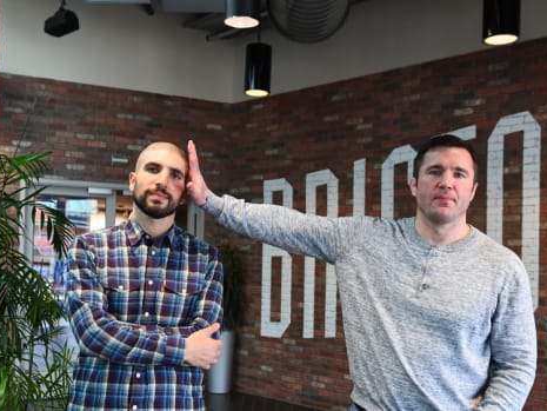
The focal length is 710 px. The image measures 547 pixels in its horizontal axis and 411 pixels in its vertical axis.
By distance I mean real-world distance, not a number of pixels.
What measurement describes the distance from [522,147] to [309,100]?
2339mm

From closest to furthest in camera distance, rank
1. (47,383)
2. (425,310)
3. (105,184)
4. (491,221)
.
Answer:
1. (425,310)
2. (47,383)
3. (491,221)
4. (105,184)

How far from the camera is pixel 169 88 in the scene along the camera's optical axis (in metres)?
7.51

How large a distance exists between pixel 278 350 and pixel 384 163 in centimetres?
219

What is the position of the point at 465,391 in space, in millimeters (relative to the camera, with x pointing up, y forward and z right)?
(-487, 1871, 502)

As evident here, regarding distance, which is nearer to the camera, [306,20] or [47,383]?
[47,383]

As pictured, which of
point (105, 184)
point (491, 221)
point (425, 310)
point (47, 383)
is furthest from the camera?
point (105, 184)

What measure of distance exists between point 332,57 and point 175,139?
1871 mm

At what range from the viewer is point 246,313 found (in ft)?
24.4

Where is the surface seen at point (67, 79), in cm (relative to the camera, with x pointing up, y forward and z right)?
(124, 695, -203)

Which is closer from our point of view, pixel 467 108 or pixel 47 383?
pixel 47 383

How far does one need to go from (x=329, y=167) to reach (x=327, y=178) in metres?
0.10

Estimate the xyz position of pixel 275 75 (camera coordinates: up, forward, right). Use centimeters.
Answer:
(134, 737, 2)

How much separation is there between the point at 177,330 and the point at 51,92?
5.29 metres

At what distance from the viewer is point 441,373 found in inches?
72.7

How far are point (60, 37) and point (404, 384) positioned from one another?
5513 mm

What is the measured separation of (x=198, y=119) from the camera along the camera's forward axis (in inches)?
301

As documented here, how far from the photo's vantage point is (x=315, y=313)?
6768 millimetres

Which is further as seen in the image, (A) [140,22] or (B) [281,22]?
(A) [140,22]

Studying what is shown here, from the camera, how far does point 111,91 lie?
717cm

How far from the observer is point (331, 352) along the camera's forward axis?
6595 mm

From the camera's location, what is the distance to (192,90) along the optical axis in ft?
25.1

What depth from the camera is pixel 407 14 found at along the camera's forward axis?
6307 millimetres
